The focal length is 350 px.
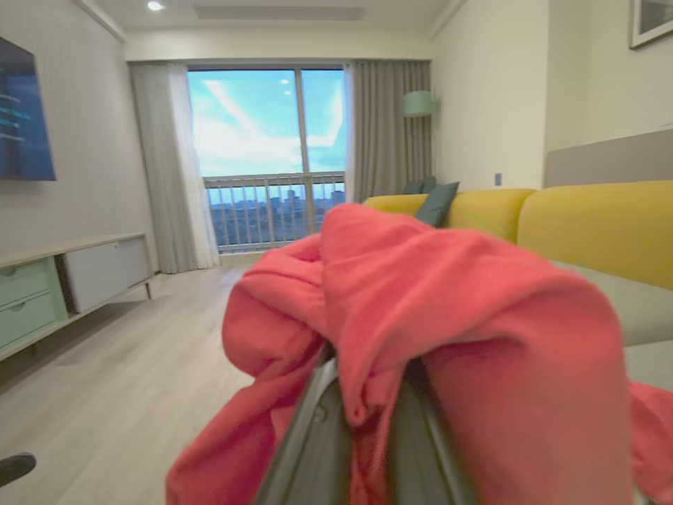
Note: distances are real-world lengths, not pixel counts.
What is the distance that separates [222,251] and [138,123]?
156.1 centimetres

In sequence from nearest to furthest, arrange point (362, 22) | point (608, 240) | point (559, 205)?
point (608, 240) → point (559, 205) → point (362, 22)

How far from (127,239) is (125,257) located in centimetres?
12.0

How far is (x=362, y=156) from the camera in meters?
3.956

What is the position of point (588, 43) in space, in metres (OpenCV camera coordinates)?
(1.592, -1.322, 2.044)

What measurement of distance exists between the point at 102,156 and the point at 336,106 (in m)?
2.420

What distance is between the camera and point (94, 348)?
6.321ft

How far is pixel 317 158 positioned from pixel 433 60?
1.699 metres

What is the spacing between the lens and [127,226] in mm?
3249

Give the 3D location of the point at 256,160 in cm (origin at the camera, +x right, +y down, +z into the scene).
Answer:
(-91.8, -105.3, 414.6)

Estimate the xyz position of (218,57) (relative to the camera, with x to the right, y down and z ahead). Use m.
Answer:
(-1.183, -1.968, 3.618)

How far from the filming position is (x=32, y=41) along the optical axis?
2.218 meters

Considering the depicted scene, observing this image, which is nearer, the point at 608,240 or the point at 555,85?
the point at 608,240

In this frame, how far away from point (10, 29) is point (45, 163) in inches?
30.25

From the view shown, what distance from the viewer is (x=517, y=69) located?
7.689 ft

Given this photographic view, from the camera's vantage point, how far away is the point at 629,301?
0.872 metres

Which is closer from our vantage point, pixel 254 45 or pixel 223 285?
pixel 223 285

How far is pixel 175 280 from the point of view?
139.36 inches

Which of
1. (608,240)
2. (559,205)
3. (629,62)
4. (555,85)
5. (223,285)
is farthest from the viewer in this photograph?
(223,285)

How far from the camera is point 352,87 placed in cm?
382.4

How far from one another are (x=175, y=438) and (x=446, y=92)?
3.660m

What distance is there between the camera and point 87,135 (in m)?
2.763

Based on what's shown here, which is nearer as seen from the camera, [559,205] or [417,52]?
[559,205]
